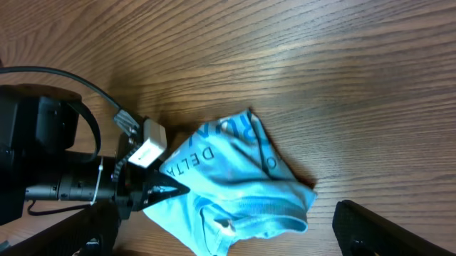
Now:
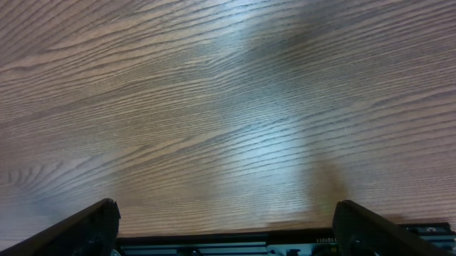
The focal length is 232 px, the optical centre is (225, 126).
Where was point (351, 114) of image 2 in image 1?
[410, 183]
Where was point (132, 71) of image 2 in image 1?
[197, 111]
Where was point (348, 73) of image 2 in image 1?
[409, 143]
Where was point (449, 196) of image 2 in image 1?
out of view
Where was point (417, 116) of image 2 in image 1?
out of view
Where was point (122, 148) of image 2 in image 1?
hidden
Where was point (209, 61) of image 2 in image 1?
[270, 113]
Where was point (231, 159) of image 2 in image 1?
hidden
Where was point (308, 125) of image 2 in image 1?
[361, 186]
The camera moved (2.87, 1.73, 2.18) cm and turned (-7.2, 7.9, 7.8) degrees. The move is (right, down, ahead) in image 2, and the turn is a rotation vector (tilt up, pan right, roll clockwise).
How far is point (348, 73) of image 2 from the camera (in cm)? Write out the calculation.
Match in image 1: (409, 143)
Lens distortion: small
Corrected for the turn = (409, 143) rotated by (7.2, -7.9, -7.8) degrees = (361, 93)
Disparity in y = 93 - 73 = 20 px
Pixels from centre = 93 - 126 = -33 px
Depth = (focal length × move down - pixels from centre × move ahead) / disparity = (232 × 1.73 - (-33) × 2.18) / 20 = (401.36 - (-71.94)) / 20 = 473.3 / 20 = 23.7 cm
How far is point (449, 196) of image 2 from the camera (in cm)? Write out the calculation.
Match in image 1: out of view, so can't triangulate
Estimated depth ≈ 28.9 cm
